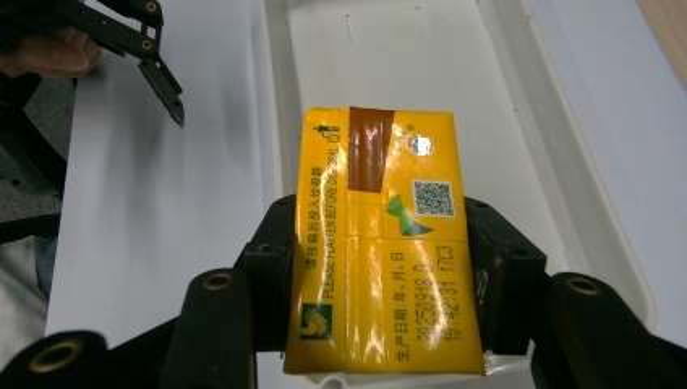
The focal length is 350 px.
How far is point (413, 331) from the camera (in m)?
0.075
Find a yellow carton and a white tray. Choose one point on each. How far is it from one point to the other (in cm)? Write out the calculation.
Yellow carton: at (384, 318), depth ≈ 7.6 cm
White tray: at (392, 54), depth ≈ 30.4 cm
Gap across the image ≈ 15.2 cm
Depth gap = 30.4 − 7.6 = 22.8 cm
Straight-line distance = √(gap across the image² + depth gap²) = √(15.2² + 22.8²) = 27.4 cm
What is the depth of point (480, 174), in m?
0.268
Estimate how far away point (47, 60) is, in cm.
21.2
